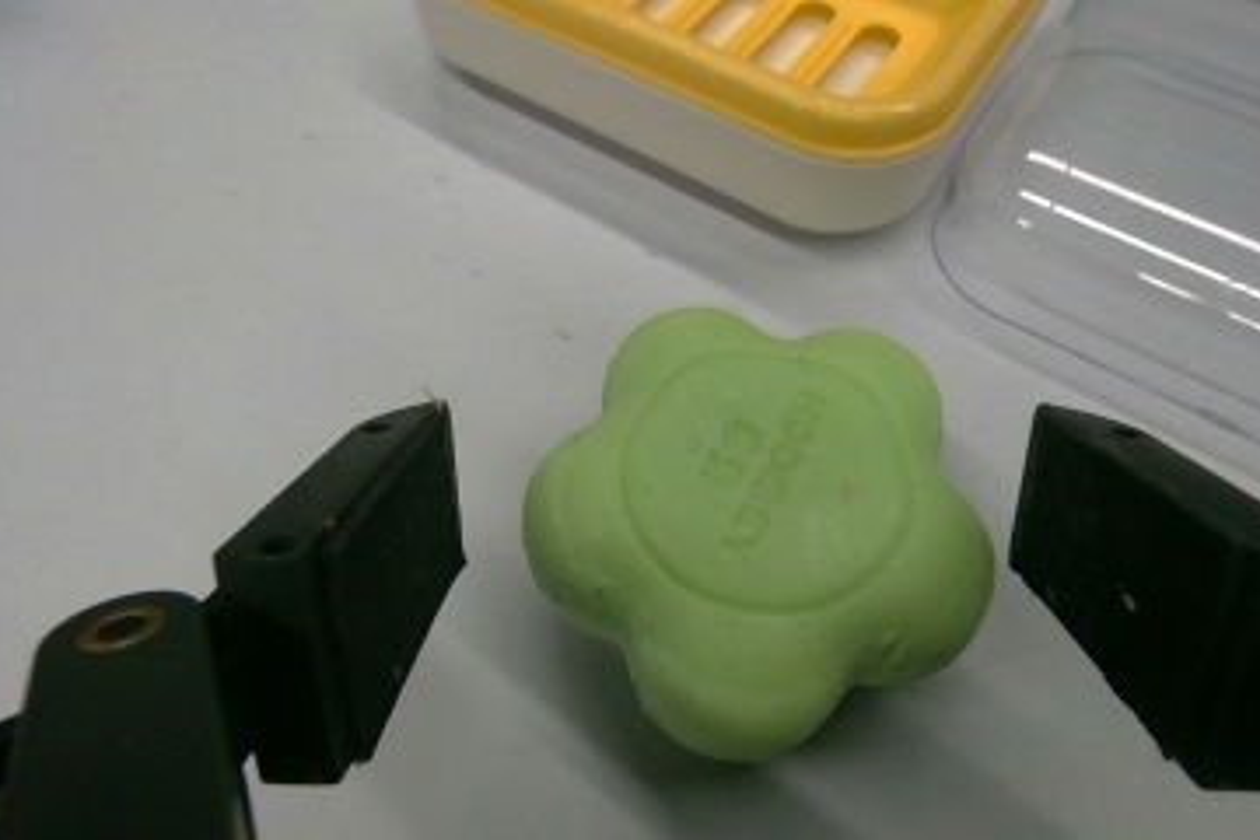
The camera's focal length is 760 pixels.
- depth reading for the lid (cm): 17
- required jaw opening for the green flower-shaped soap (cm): 6
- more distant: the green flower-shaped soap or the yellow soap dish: yellow soap dish
